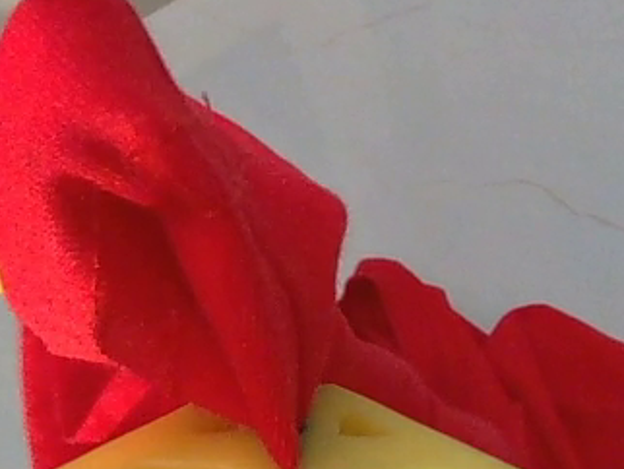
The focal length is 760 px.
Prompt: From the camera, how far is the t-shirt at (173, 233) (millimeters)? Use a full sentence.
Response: The t-shirt at (173, 233) is at a depth of 74 millimeters.

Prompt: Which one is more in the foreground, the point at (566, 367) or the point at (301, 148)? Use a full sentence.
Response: Weighing the point at (566, 367) against the point at (301, 148) for camera distance, the nearer is the point at (566, 367).

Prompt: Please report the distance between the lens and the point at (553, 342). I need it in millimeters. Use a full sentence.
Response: The depth of the point at (553, 342) is 379 millimeters.

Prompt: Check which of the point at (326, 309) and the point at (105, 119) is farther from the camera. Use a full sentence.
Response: Of the point at (326, 309) and the point at (105, 119), the one sitting further away is the point at (326, 309).

